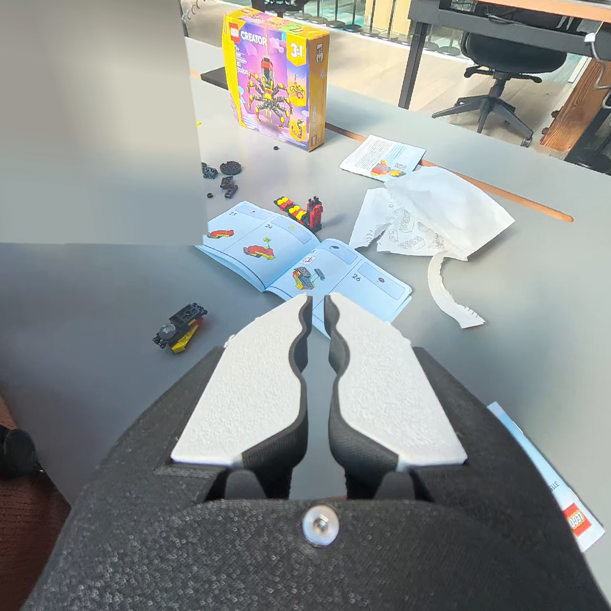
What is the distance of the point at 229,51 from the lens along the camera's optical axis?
0.487 m

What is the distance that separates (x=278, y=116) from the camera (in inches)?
19.69

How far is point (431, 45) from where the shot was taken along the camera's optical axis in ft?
11.097

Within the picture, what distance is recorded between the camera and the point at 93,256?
360 millimetres

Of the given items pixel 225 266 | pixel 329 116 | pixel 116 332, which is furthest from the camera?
pixel 329 116

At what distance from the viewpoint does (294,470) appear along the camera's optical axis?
8.62 inches

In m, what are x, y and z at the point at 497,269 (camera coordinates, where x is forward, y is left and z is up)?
(0.344, -0.229, 0.042)

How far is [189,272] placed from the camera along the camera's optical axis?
13.53 inches

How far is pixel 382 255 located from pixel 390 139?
0.985ft

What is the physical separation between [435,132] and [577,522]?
0.596 meters

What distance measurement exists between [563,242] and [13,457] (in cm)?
58.5

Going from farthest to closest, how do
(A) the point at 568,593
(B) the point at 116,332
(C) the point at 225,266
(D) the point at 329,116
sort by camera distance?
1. (D) the point at 329,116
2. (C) the point at 225,266
3. (B) the point at 116,332
4. (A) the point at 568,593

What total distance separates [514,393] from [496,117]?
9.004 feet

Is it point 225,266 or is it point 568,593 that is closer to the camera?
point 568,593

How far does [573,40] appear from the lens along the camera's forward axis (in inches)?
45.66

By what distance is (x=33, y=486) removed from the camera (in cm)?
22.1

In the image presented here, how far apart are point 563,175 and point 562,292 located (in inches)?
10.75

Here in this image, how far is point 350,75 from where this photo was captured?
9.244 feet

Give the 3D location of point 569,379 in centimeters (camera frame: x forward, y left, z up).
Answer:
(25.8, -24.5, -6.9)

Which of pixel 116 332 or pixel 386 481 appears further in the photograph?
pixel 116 332

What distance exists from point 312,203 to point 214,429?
0.326 m

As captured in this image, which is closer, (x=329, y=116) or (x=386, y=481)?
(x=386, y=481)

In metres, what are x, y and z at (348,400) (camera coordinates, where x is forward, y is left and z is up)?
(0.075, -0.011, -0.025)
